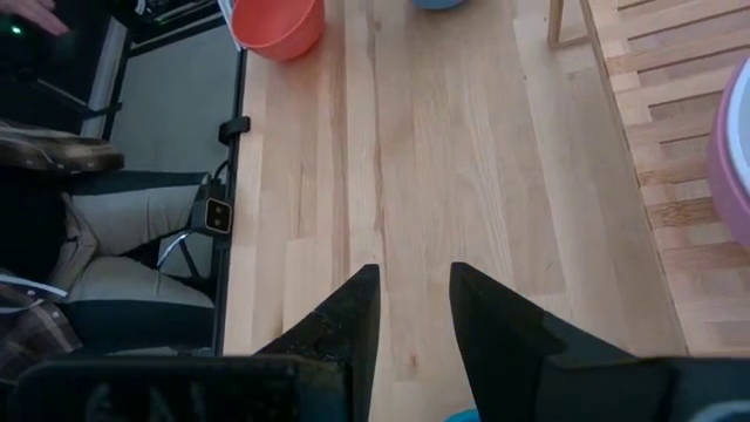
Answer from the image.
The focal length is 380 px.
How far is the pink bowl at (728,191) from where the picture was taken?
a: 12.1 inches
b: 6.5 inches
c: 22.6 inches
b
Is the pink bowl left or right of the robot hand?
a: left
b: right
b
